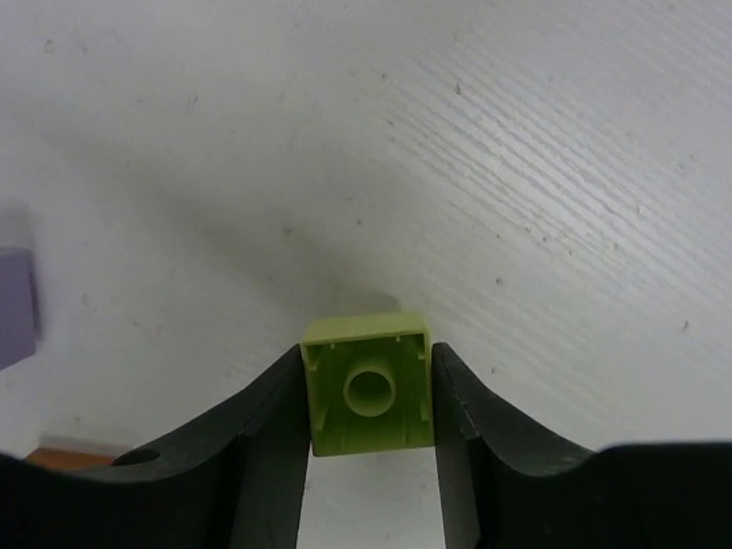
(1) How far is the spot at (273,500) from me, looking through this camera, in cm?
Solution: 9.3
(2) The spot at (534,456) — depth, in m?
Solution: 0.070
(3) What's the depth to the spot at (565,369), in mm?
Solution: 159
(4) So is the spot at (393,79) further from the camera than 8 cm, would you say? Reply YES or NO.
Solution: YES
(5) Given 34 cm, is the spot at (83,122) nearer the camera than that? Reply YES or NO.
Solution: YES
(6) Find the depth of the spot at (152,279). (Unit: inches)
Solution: 6.3
